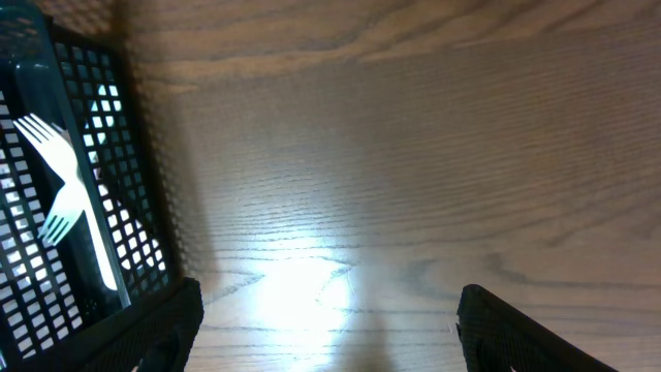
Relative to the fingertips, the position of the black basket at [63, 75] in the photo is higher.
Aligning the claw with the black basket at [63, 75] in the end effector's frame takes 6.8 in left and 1.8 in up.
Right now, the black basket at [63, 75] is 9.2 in from the gripper tips.
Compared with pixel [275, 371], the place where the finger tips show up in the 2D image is higher.
